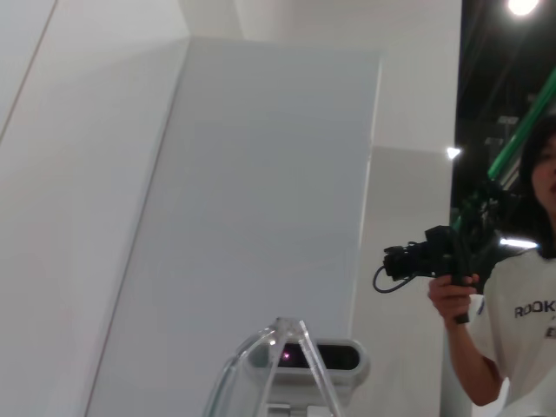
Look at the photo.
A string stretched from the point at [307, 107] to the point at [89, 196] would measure 0.453 metres.
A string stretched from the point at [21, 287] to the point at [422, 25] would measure 2.222 metres.
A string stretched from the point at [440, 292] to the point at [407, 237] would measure 1.061 metres.
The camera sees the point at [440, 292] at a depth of 0.986 metres.
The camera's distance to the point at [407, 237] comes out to 2.026 metres.
